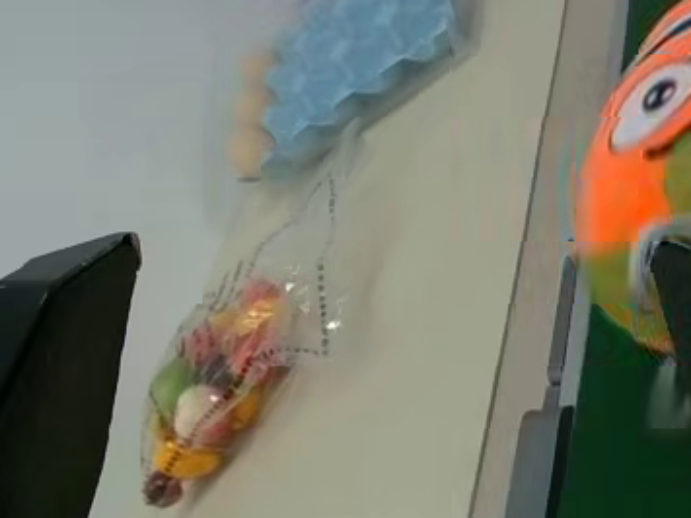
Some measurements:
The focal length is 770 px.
From this vantage point, how far off is the point at x=370, y=141, in inches? Digits only.
Answer:
21
i need the depth for the point at x=440, y=224
Answer in inches. Digits only.
Answer:
16
Using depth, how far is the point at x=582, y=28 from the point at x=419, y=162, in inches? Digits only.
Answer:
5
Please report the distance between the lens and the point at x=419, y=162. Answer in inches. Digits only.
Answer:
18
how far is the point at x=370, y=141 from the point at x=499, y=176 in real life
Answer in inches. Digits only.
Answer:
7
The point at x=287, y=80 vs the point at x=582, y=28, which is nearer the lens?
Answer:
point at x=582, y=28
Could you check if the point at x=456, y=273 is closer to the camera than 7 in? Yes or no?
Answer:
No.
